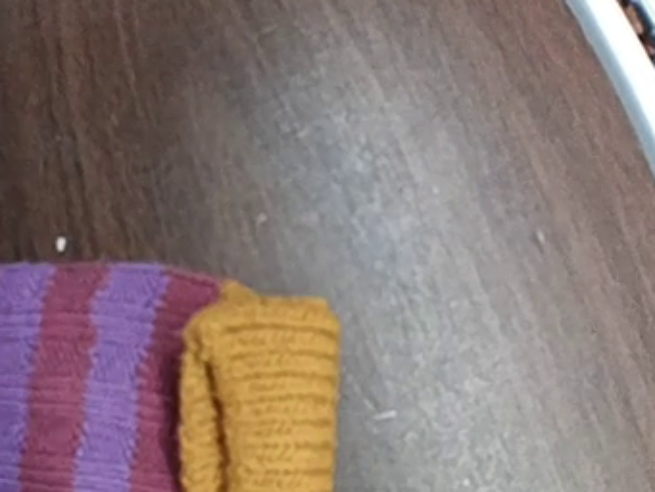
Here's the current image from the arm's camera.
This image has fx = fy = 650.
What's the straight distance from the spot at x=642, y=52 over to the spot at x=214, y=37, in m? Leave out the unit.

0.098

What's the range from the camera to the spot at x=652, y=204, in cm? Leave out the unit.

12.7

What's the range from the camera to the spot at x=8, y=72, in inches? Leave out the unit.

4.5

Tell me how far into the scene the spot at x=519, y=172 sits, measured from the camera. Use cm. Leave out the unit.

12.3

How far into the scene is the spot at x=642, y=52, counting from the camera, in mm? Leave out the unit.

138

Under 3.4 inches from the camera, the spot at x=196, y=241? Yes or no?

No

